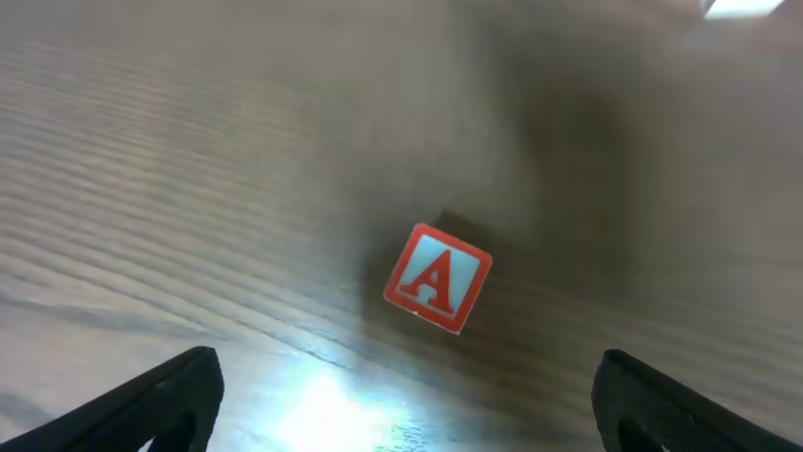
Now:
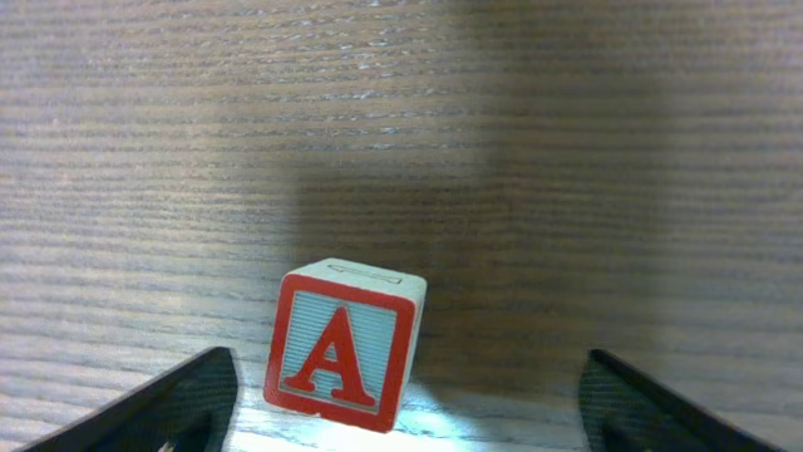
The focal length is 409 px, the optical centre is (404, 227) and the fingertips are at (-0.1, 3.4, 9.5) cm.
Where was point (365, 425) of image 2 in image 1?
[444, 324]
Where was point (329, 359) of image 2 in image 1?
[432, 279]
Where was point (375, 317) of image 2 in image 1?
[467, 260]
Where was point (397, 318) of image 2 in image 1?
[479, 264]
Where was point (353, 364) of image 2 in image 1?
[446, 285]
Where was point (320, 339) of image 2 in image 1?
[429, 266]
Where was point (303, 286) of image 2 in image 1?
[427, 233]
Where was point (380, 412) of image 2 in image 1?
[455, 318]
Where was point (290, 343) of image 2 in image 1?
[410, 265]
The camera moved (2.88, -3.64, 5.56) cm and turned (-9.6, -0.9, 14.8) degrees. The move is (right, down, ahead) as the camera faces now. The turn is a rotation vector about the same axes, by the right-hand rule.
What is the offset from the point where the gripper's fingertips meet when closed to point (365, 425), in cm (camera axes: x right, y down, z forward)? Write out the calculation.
Same point in image 1: (444, 324)
Lens distortion: small
Corrected for the turn = (444, 324) rotated by (9.6, 0.9, -14.8) degrees = (464, 241)
Disparity in y = 241 - 425 = -184 px
Pixels from centre = 241 - 227 = 14 px
Depth = (focal length * move down - pixels from centre * move ahead) / disparity = (409 * (-3.64) - 14 * 5.56) / (-184) = (-1488.76 - 77.84) / (-184) = -1566.6 / (-184) = 8.5 cm
Right of the camera = (x - centre x) * depth / focal length = (365 - 404) * 8.5 / 409 = -0.8 cm
Down from the camera = (y - centre y) * depth / focal length = (425 - 227) * 8.5 / 409 = 4.1 cm
Offset = (right, down, depth) - fingertips = (-0.8, 4.1, 8.5) - (-0.1, 3.4, 9.5) = (-0.7, 0.7, -1.0) cm
Is that point where the fingertips would close? yes
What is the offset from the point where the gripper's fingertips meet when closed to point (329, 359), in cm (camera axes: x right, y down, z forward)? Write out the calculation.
Same point in image 1: (432, 279)
Lens distortion: small
Corrected for the turn = (432, 279) rotated by (9.6, 0.9, -14.8) degrees = (442, 201)
Disparity in y = 201 - 359 = -158 px
Pixels from centre = 201 - 227 = -26 px
Depth = (focal length * move down - pixels from centre * move ahead) / disparity = (409 * (-3.64) - (-26) * 5.56) / (-158) = (-1488.76 - (-144.56)) / (-158) = -1344.2 / (-158) = 8.5 cm
Right of the camera = (x - centre x) * depth / focal length = (329 - 404) * 8.5 / 409 = -1.6 cm
Down from the camera = (y - centre y) * depth / focal length = (359 - 227) * 8.5 / 409 = 2.7 cm
Offset = (right, down, depth) - fingertips = (-1.6, 2.7, 8.5) - (-0.1, 3.4, 9.5) = (-1.5, -0.7, -1.0) cm
Is that point where the fingertips would close? yes
